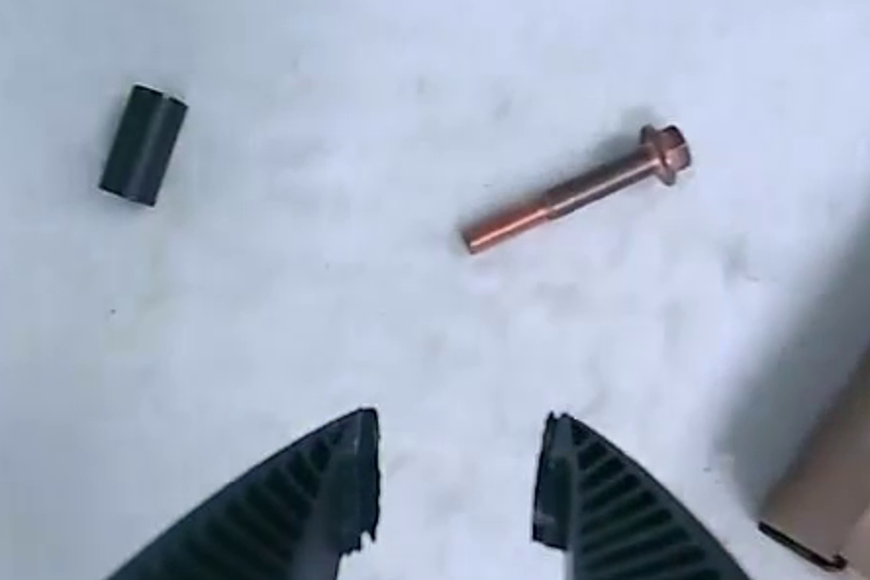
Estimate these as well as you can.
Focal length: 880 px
Q1. Find the distance between the copper bolt and the camera. Roughly is fine.
A1. 265 millimetres

Q2. In the real world, how long is the sleeve? Roughly is fine.
A2. 34 millimetres

Q3. From where this photo was taken, how far away is the sleeve? Roughly is fine.
A3. 263 millimetres

